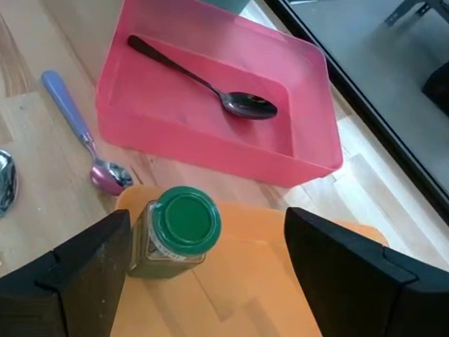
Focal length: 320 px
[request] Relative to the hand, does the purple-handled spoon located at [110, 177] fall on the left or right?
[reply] Left.
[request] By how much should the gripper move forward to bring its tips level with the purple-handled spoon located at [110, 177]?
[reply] 17.2cm.
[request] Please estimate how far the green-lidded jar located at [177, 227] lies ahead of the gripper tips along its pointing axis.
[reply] 6.9cm.
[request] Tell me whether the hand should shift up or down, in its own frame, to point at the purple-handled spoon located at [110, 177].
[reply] Down.
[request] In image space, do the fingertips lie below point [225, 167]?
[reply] Yes.
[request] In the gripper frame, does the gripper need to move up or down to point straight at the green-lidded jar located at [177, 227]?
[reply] Down.
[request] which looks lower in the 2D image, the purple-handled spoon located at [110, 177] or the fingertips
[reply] The fingertips.
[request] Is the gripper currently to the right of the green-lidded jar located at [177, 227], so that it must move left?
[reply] Yes.
